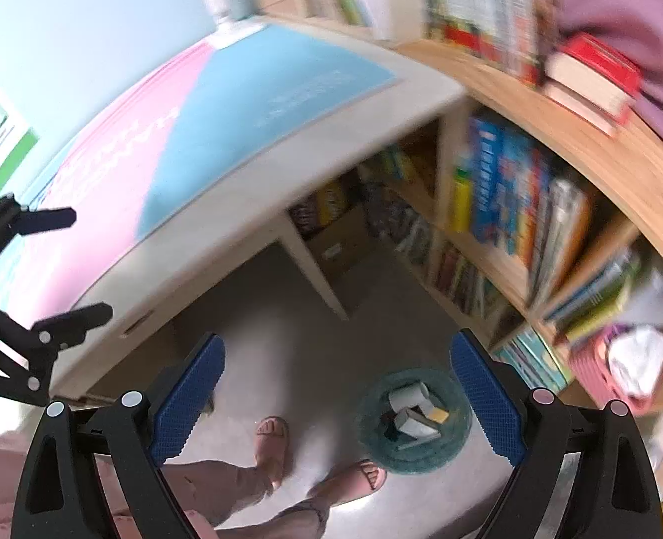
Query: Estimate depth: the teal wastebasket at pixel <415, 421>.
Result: 666mm
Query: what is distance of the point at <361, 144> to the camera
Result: 264mm
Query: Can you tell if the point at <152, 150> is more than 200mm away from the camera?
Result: yes
